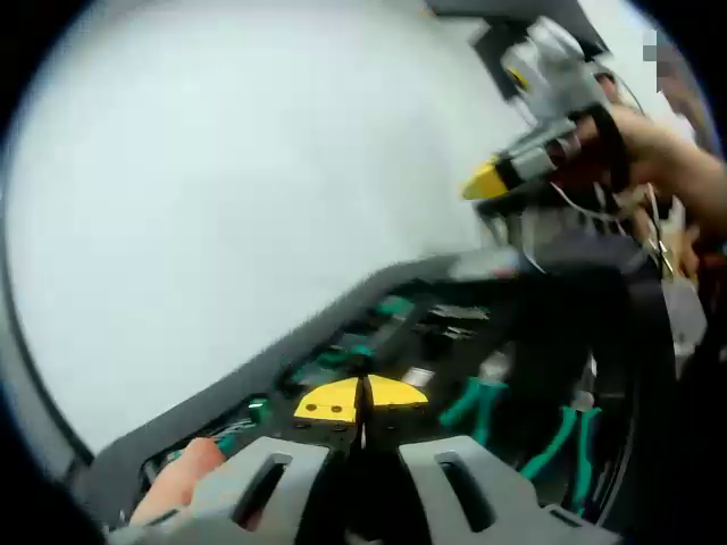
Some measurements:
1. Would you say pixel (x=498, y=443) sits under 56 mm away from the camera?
No.
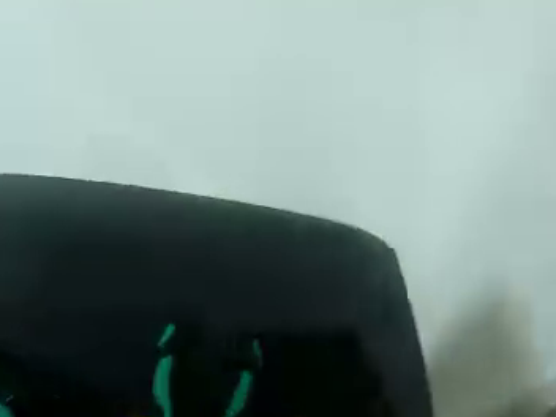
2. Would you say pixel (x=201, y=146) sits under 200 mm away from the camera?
No.
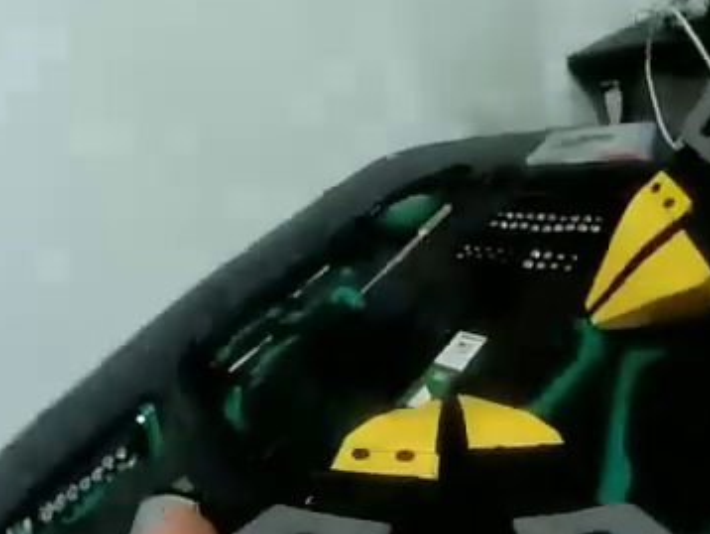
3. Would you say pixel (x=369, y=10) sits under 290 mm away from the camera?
No.
